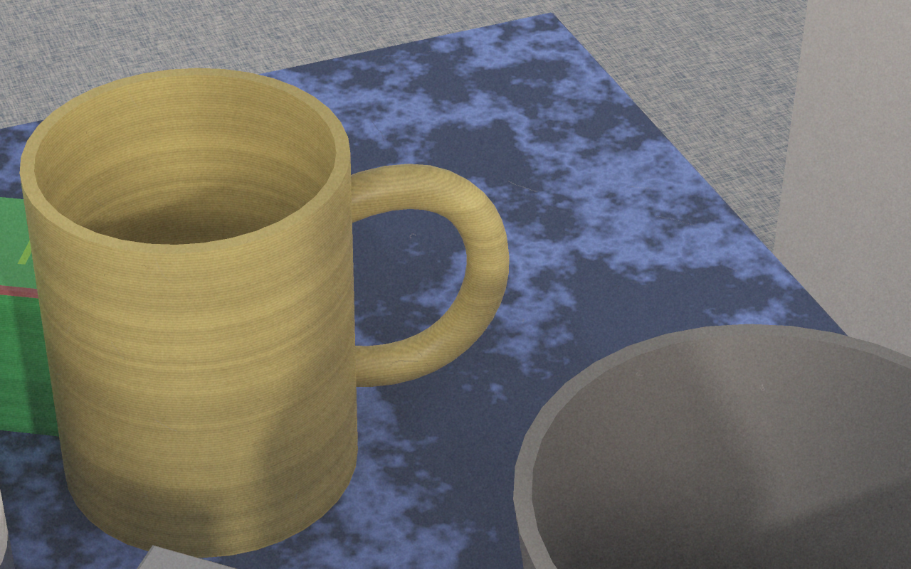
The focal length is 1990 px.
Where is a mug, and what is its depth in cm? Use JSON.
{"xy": [225, 330], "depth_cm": 40.9}
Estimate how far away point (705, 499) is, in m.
0.38
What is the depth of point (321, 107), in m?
0.44
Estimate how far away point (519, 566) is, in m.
0.45
